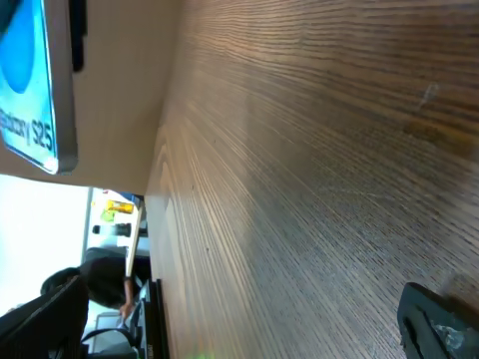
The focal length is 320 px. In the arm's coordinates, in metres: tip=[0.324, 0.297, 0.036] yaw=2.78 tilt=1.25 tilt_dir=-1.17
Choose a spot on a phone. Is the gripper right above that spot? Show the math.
Phone: pixel (31, 54)
Where the gripper would land: (375, 296)
Offset right in the picture ≈ -0.013 m
Offset up in the picture ≈ 0.071 m
Picture right, in the arm's axes = (cos(yaw), sin(yaw)) = (cos(2.78), sin(2.78)) = (-0.935, 0.354)
Picture up, in the arm's axes = (-sin(yaw), cos(yaw)) = (-0.354, -0.935)
Move = offset right × picture right + offset up × picture up = -0.013 × (-0.935, 0.354) + 0.071 × (-0.354, -0.935) = (-0.013, -0.071) m
Goal = tip + move = (0.324, 0.297) + (-0.013, -0.071) = (0.311, 0.226) m
Length of the move = √((-0.013)² + (-0.071)²) = 0.072 m
Lined up (within 0.02 m)? 0.072 ≥ 0.02, so no
